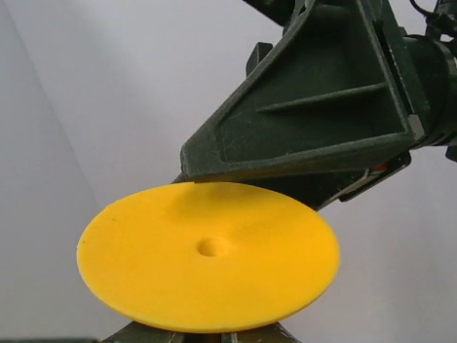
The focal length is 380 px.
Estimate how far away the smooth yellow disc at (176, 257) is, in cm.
10.4
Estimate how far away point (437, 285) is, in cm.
64.0
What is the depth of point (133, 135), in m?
0.73
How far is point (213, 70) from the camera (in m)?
0.62
